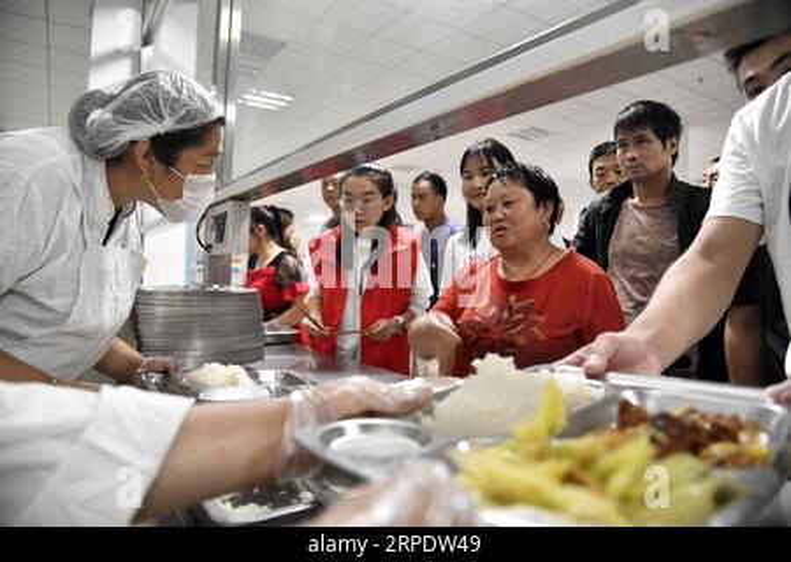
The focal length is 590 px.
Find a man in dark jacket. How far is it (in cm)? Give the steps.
Position in the image: (647, 220)
Endpoints: (633, 104), (679, 374)
Size in pixels = √((679 - 633)² + (374 - 104)²) = 274 px
Physical size ≈ 75.3 cm
Distance = focal length · physical size / size in pixels = 590 · 75.3 / 274 = 162.1 cm
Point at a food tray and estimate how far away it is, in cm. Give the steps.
Position in the image: (371, 445)
Endpoints: (299, 443), (454, 439)
Size in pixels = √((454 - 299)² + (443 - 439)²) = 155 px
Physical size ≈ 12.9 cm
Distance = focal length · physical size / size in pixels = 590 · 12.9 / 155 = 49.1 cm
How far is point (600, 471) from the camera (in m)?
0.446
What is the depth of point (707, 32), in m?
0.566
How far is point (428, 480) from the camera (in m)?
0.390
